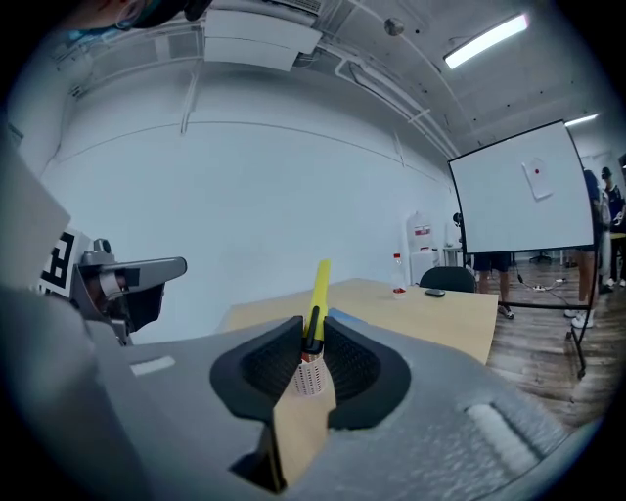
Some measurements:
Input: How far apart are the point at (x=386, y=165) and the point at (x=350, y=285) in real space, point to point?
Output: approx. 148.9 centimeters
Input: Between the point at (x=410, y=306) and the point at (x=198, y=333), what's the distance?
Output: approx. 117.4 centimeters
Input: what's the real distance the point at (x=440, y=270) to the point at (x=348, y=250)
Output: approx. 73.1 centimeters
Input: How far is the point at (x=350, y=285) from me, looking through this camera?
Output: approx. 100.9 centimeters
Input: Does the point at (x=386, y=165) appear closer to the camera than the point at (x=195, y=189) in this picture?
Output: no
